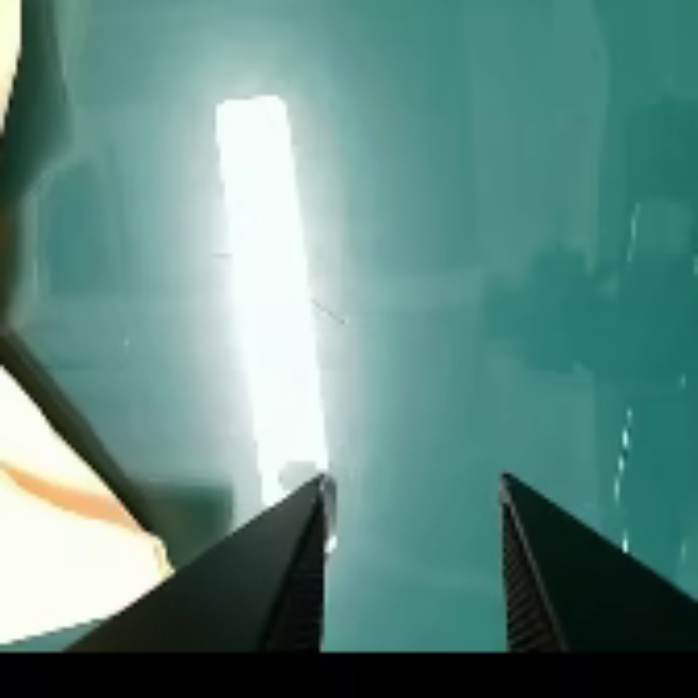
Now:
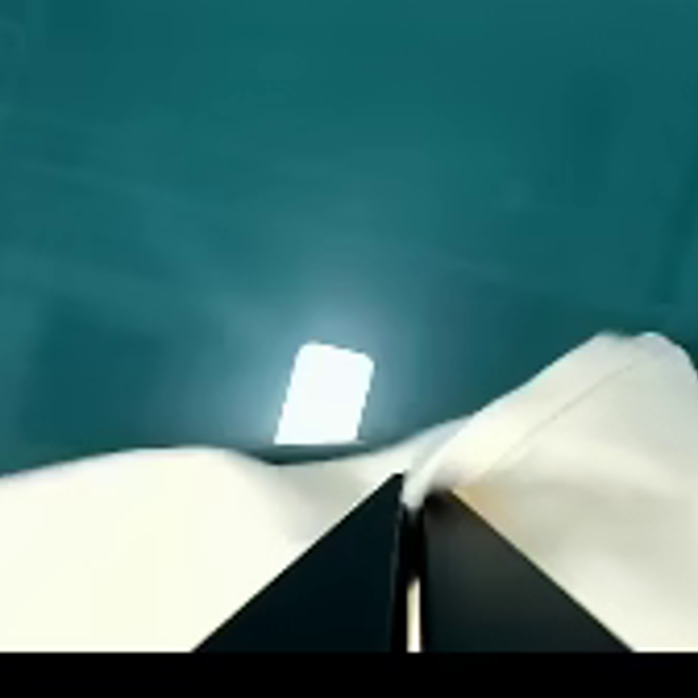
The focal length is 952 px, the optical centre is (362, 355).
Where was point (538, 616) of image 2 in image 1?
on the gripper
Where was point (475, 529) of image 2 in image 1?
on the gripper
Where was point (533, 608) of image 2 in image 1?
on the gripper
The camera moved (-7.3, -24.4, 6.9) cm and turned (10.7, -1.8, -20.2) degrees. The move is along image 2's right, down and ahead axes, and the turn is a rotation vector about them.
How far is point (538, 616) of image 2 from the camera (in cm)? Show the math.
In image 1: it moves with the camera, so can't triangulate
Depth by eye ≈ 11.3 cm
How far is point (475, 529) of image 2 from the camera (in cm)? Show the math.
In image 1: it moves with the camera, so can't triangulate
Depth by eye ≈ 14.2 cm
